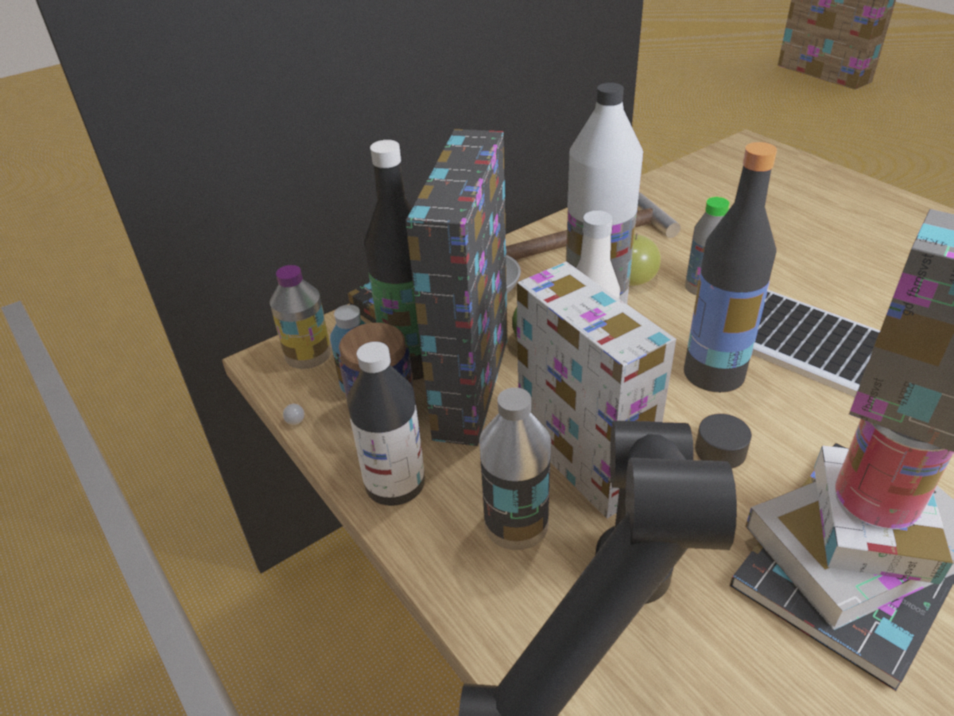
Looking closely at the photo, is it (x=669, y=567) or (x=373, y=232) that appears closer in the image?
(x=669, y=567)

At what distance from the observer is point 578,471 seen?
817 mm

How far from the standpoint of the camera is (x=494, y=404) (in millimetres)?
943

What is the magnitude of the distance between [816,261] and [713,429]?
1.461 feet

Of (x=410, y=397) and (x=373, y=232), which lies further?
(x=373, y=232)

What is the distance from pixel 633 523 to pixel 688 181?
100.4cm

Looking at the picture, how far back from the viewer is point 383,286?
0.894 metres

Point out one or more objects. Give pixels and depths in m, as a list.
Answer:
- cylinder [723, 439]: 0.839 m

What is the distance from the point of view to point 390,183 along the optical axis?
32.66 inches

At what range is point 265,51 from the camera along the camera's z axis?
3.831ft

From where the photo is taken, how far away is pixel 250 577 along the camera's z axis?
1759 mm

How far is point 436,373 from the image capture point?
828 mm

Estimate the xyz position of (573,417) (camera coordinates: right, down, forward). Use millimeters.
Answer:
(98, 60, 779)

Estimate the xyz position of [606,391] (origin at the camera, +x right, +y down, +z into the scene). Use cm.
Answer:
(11.9, 3.0, 70.6)

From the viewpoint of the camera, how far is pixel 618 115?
0.894 m

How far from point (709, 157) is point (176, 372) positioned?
5.477ft

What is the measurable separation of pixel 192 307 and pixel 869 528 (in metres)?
1.071
